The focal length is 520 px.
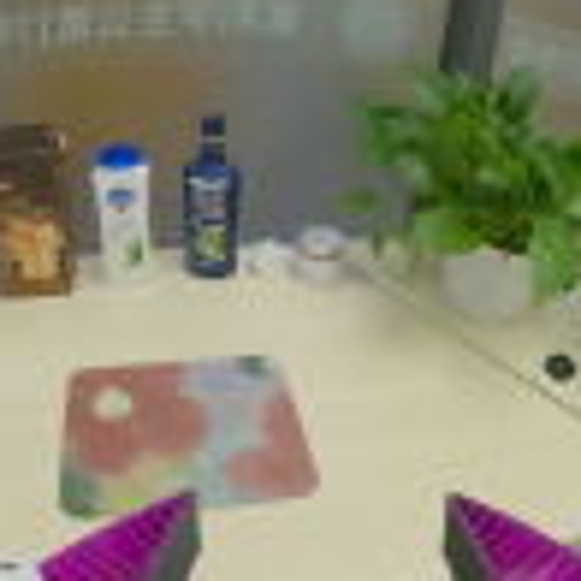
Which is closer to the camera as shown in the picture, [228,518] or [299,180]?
[228,518]

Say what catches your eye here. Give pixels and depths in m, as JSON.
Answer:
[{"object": "dark blue bottle", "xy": [210, 204], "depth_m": 0.706}, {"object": "pinkish mouse mat", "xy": [186, 423], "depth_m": 0.533}, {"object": "white bottle", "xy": [121, 210], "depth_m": 0.677}, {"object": "leafy potted plant", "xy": [530, 192], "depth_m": 0.607}, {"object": "pale table", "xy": [370, 477], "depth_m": 0.494}, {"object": "brown packet", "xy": [32, 216], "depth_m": 0.635}]

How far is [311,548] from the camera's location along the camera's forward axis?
423 mm

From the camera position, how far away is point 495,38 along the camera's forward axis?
29.11 inches

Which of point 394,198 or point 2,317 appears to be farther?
point 394,198

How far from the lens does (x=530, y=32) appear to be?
81.1cm

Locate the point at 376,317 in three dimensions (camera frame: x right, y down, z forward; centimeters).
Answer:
(12.1, 3.7, 72.7)

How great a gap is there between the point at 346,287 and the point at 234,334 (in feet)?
0.669

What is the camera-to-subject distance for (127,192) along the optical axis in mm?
665

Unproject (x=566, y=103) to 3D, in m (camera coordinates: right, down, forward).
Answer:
(0.559, -0.391, 0.910)

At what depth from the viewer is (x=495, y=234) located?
0.582 meters

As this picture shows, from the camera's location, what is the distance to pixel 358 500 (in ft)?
1.541

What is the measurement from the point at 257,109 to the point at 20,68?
412mm

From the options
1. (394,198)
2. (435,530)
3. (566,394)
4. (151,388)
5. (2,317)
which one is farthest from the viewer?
(394,198)

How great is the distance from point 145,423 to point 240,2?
0.630 metres

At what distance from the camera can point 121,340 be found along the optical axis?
63.9 cm

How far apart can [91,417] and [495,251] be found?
53.7 centimetres

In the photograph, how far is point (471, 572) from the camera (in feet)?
0.372
